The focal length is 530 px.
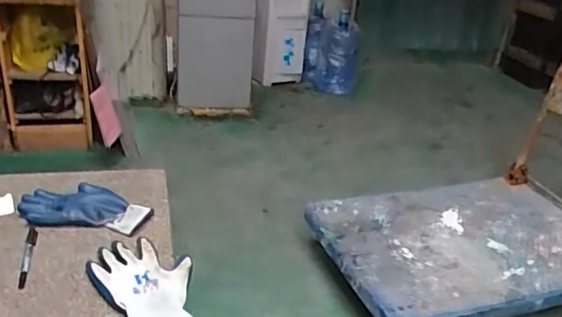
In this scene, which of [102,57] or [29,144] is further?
[102,57]

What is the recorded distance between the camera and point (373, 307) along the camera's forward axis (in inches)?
51.53

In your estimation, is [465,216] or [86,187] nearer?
[86,187]

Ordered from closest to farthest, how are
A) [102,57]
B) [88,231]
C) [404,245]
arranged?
1. [88,231]
2. [404,245]
3. [102,57]

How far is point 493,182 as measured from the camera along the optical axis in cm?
189.7

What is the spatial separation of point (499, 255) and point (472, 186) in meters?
0.33

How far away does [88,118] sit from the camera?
2.11m

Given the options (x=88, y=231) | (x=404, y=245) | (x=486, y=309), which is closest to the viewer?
(x=88, y=231)

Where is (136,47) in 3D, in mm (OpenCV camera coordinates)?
(-688, -526, 2537)

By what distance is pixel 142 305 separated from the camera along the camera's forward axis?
2.382 feet

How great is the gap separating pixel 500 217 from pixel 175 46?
59.97 inches

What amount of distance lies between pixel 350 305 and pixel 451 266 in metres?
0.30

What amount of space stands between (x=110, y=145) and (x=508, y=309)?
5.040 ft

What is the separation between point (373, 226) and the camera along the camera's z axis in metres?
1.63

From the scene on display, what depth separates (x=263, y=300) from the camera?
4.960ft

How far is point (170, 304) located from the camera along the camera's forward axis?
730 millimetres

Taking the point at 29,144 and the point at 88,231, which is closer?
the point at 88,231

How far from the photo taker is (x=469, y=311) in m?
1.32

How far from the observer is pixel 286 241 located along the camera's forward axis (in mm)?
1757

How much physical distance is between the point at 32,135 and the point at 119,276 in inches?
61.62

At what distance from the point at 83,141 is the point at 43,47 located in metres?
0.40

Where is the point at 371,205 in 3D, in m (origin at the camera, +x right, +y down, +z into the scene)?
(0.291, 0.150, 1.710)

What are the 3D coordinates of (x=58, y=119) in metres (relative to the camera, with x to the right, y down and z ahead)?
(-0.875, -0.155, 2.102)
